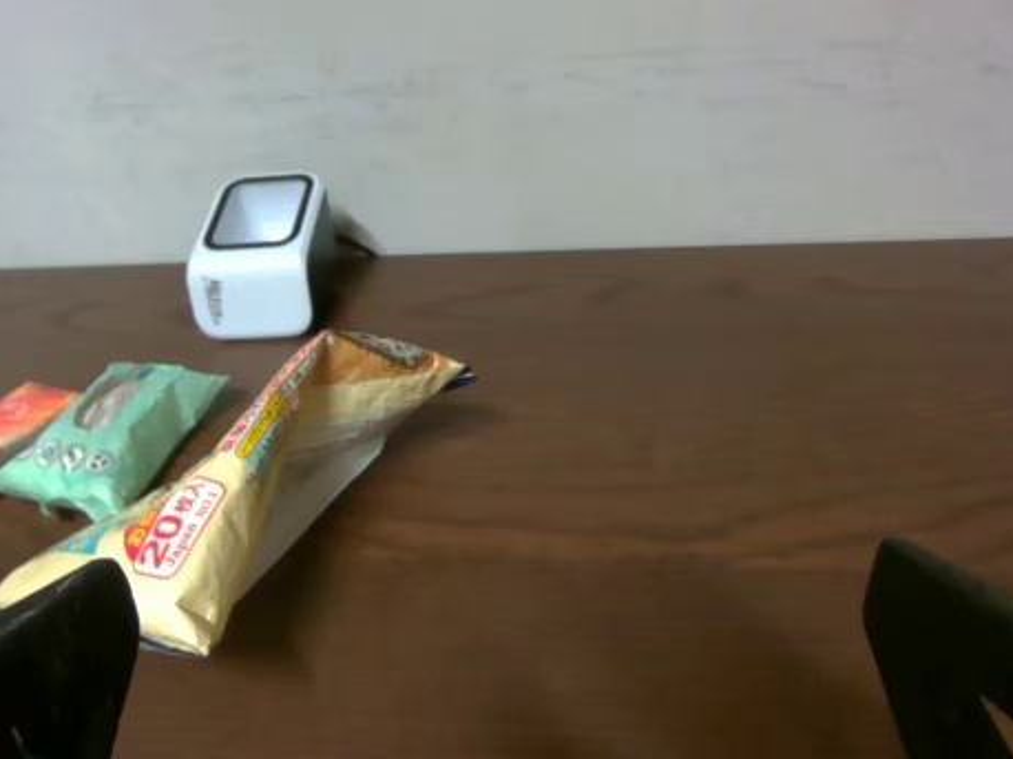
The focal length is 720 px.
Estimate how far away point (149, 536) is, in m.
0.251
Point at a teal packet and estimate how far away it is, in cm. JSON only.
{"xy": [87, 468], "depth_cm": 35.6}
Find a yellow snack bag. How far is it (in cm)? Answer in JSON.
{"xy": [206, 534], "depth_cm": 24.8}
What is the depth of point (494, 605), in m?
0.301
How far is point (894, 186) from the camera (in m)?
0.560
